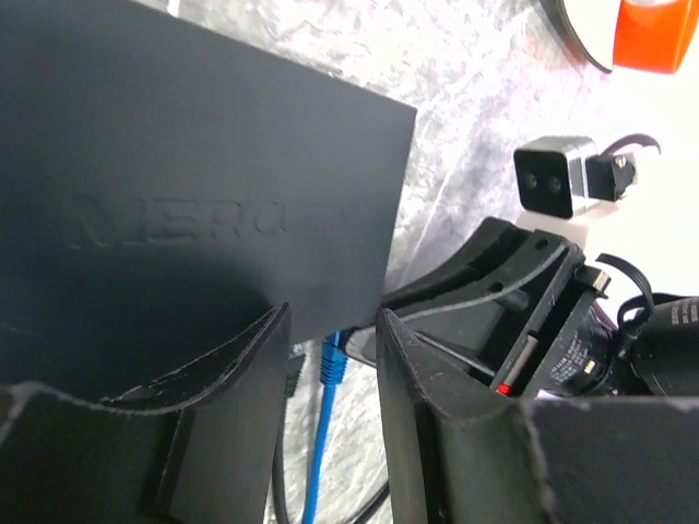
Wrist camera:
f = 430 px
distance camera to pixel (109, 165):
9.7 centimeters
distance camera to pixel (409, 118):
18.2 centimeters
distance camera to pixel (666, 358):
22.4 centimeters
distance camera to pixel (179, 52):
10.2 centimeters
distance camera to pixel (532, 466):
3.3 centimeters
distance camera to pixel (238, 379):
8.4 centimeters
